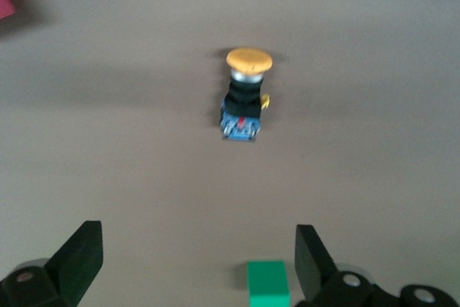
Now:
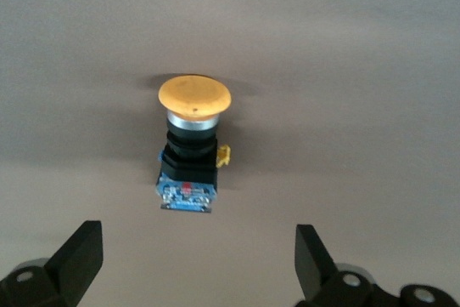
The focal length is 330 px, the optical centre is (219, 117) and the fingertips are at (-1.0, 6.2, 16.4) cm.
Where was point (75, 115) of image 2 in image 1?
[157, 76]
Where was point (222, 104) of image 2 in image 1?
[268, 64]
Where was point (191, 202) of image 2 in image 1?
[243, 133]
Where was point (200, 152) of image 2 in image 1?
[251, 98]
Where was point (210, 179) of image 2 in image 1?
[257, 116]
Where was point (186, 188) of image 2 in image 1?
[240, 122]
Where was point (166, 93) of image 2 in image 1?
[233, 57]
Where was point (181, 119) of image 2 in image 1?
[240, 75]
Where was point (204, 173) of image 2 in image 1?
[253, 112]
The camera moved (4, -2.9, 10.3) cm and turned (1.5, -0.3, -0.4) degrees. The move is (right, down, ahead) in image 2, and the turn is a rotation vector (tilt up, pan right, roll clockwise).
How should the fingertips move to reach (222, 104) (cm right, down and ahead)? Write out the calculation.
Same point in image 1: (268, 64)
Lens distortion: small
Without the rotation = (268, 64) rotated by (-1.5, 0.3, 0.4) degrees = (270, 73)
Parallax in x = 270 - 222 = 48 px
Pixels from centre = 270 - 219 = 51 px
Depth = (focal length * move right - pixels from centre * move ahead) / parallax = (330 * 4 - 51 * 10.3) / 48 = (1320 - 525.3) / 48 = 794.7 / 48 = 16.6 cm
Right of the camera = (x - centre x) * depth / focal length = (222 - 219) * 16.6 / 330 = 0.2 cm
Down from the camera = (y - centre y) * depth / focal length = (104 - 117) * 16.6 / 330 = -0.7 cm
Offset = (right, down, depth) - fingertips = (0.2, -0.7, 16.6) - (-1.0, 6.2, 16.4) = (1.2, -6.9, 0.2) cm
Would closing now pinch that exact spot? no
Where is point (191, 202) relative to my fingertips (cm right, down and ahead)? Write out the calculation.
Same point in image 1: (243, 133)
Lens distortion: small
Without the rotation = (243, 133) rotated by (-1.5, 0.3, 0.4) degrees = (245, 142)
Parallax in y = 142 - 202 = -60 px
Pixels from centre = 142 - 117 = 25 px
Depth = (focal length * move down - pixels from centre * move ahead) / parallax = (330 * (-2.9) - 25 * 10.3) / (-60) = (-957 - 257.5) / (-60) = -1214.5 / (-60) = 20.2 cm
Right of the camera = (x - centre x) * depth / focal length = (191 - 219) * 20.2 / 330 = -1.7 cm
Down from the camera = (y - centre y) * depth / focal length = (202 - 117) * 20.2 / 330 = 5.2 cm
Offset = (right, down, depth) - fingertips = (-1.7, 5.2, 20.2) - (-1.0, 6.2, 16.4) = (-0.7, -1.0, 3.8) cm
Would closing now pinch that exact spot? no
